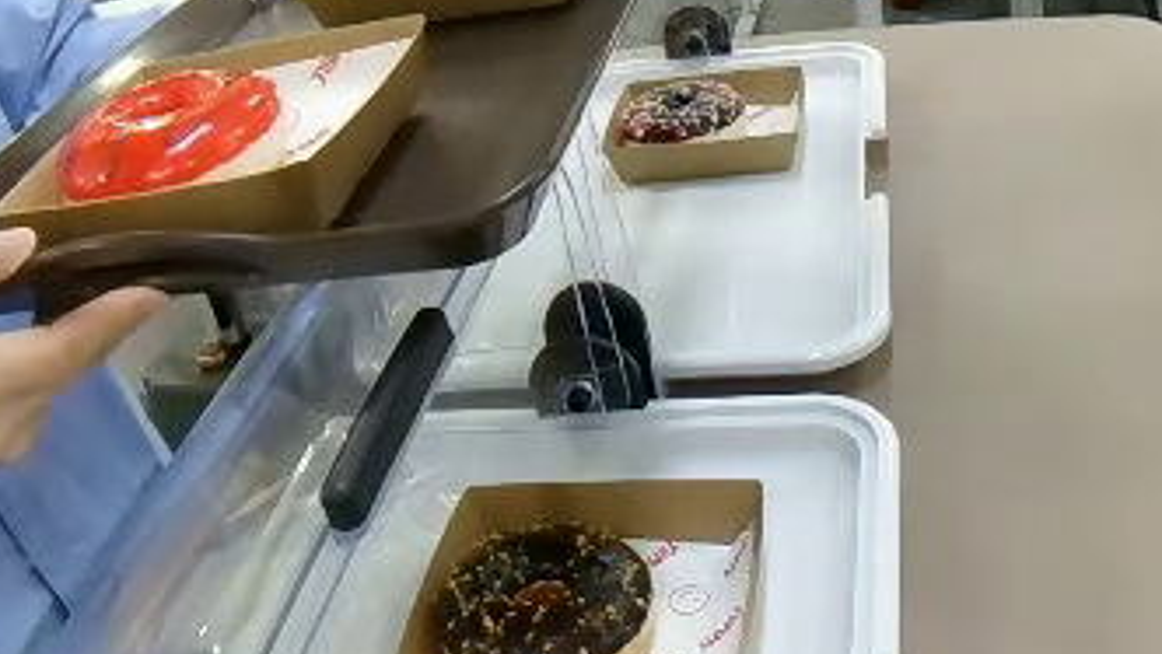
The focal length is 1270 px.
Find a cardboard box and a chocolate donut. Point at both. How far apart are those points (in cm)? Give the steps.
Cardboard box: at (680, 512), depth ≈ 57.1 cm
Chocolate donut: at (540, 603), depth ≈ 52.2 cm
Offset across the image ≈ 6.6 cm
Depth offset = 57.1 - 52.2 = 4.9 cm
Distance = sqrt(offset across the image^2 + depth offset^2) = sqrt(6.6^2 + 4.9^2) = 8.2 cm
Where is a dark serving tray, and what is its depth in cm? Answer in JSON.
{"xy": [488, 131], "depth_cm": 47.1}
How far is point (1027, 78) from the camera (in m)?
0.982
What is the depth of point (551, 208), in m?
0.833
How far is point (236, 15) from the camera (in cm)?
64.6
